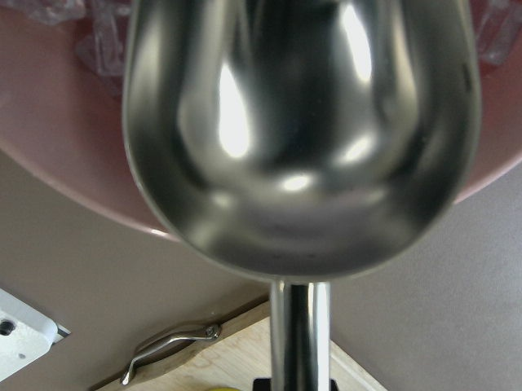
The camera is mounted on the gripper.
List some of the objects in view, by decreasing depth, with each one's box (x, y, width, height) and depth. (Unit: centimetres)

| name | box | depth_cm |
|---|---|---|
| white plastic device | [0, 289, 58, 92] | 29.6 |
| pink bowl | [0, 8, 522, 231] | 13.8 |

